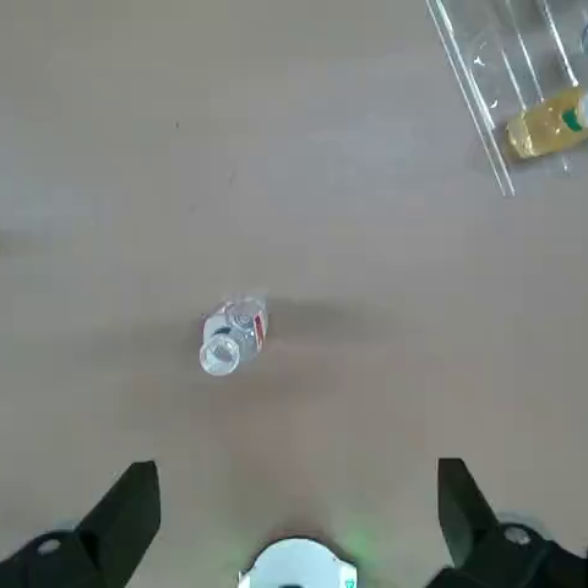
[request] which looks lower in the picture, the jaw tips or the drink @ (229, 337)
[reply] the jaw tips
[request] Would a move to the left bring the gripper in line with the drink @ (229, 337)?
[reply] yes
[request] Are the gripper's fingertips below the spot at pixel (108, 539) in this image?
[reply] no
